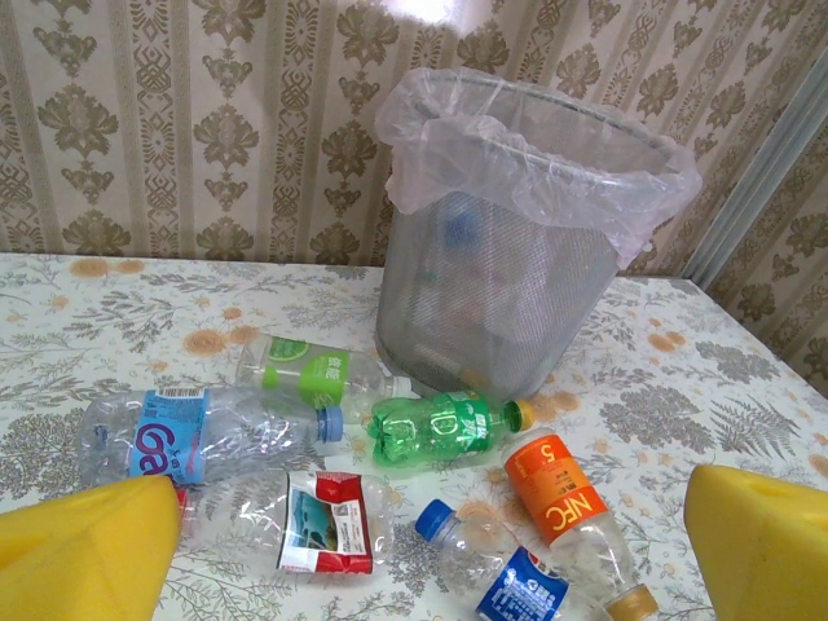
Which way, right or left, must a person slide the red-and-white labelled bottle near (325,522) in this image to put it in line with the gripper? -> Right
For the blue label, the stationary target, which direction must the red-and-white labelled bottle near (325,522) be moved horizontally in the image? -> Left
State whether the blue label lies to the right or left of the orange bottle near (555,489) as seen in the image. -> Left
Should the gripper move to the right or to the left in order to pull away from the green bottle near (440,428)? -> Left
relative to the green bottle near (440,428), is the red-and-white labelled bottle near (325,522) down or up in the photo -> Down
